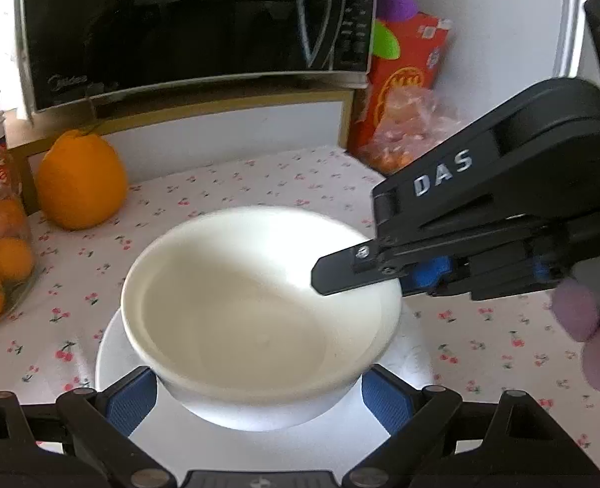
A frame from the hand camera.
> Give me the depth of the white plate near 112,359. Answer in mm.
About 169 millimeters
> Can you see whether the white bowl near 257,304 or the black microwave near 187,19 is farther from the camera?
The black microwave
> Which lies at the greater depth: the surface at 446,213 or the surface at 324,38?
The surface at 324,38
